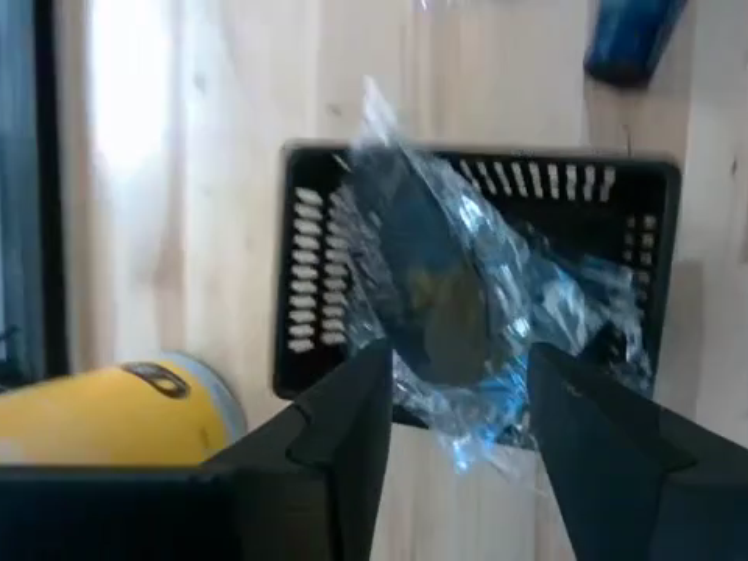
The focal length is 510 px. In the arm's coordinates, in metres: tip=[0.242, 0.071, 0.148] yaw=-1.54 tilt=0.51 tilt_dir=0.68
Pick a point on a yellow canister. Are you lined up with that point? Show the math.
Yellow canister: at (75, 419)
Spot straight below the gripper: (511, 348)
Gap right in the image ≈ -0.191 m
Gap up in the image ≈ -0.034 m
Image right, in the arm's axes = (cos(yaw), sin(yaw)) = (cos(-1.54), sin(-1.54)) = (0.031, -1.000)
Image up, in the arm's axes = (-sin(yaw), cos(yaw)) = (1.000, 0.031)
Move = gap right × image right + gap up × image up = -0.191 × (0.031, -1.000) + (-0.034) × (1.000, 0.031) = (-0.040, 0.190) m
Target = tip + move = (0.242, 0.071) + (-0.040, 0.190) = (0.202, 0.261) m
Length of the move = √((-0.040)² + 0.190²) = 0.194 m
Lined up (within 0.02 m)? 0.194 ≥ 0.02, so no
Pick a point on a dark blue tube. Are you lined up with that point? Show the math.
Dark blue tube: at (631, 38)
Spot straight below the gripper: (511, 348)
Gap right in the image ≈ 0.045 m
Gap up in the image ≈ 0.120 m
Image right, in the arm's axes = (cos(yaw), sin(yaw)) = (cos(-1.54), sin(-1.54)) = (0.031, -1.000)
Image up, in the arm's axes = (-sin(yaw), cos(yaw)) = (1.000, 0.031)
Move = gap right × image right + gap up × image up = 0.045 × (0.031, -1.000) + 0.120 × (1.000, 0.031) = (0.121, -0.041) m
Target = tip + move = (0.242, 0.071) + (0.121, -0.041) = (0.363, 0.030) m
Length of the move = √(0.121² + (-0.041)²) = 0.128 m
Lined up (within 0.02 m)? 0.128 ≥ 0.02, so no
